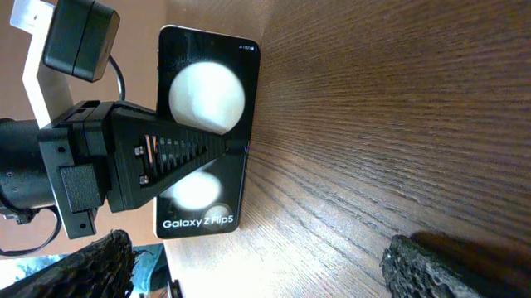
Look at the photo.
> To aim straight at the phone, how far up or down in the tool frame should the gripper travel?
2.7 centimeters up
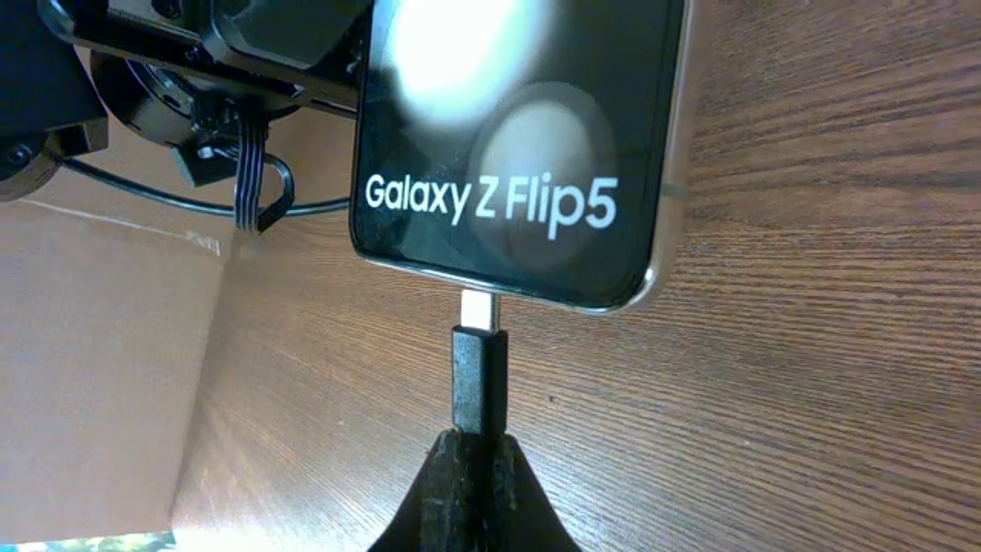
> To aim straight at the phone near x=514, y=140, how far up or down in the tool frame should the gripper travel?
5.8 centimeters up
